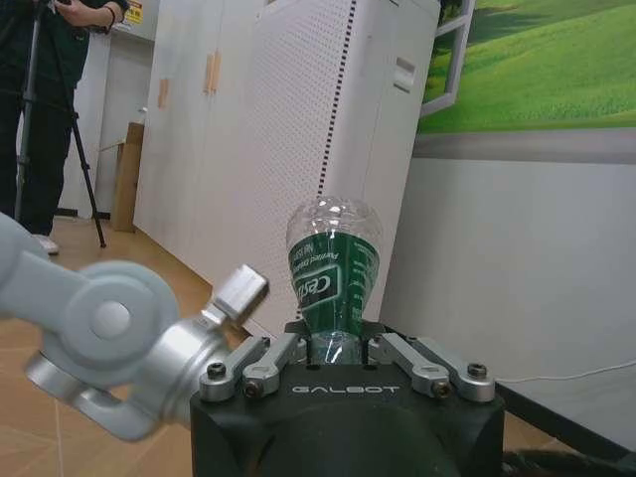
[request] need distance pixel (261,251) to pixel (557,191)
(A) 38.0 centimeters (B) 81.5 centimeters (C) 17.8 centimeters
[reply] B
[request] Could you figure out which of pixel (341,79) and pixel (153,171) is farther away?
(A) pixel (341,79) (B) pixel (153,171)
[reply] B
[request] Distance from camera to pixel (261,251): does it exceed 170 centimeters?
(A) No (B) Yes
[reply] A
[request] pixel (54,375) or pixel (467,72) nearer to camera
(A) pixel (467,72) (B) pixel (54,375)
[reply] B
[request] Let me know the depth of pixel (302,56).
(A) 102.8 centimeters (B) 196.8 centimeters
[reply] A
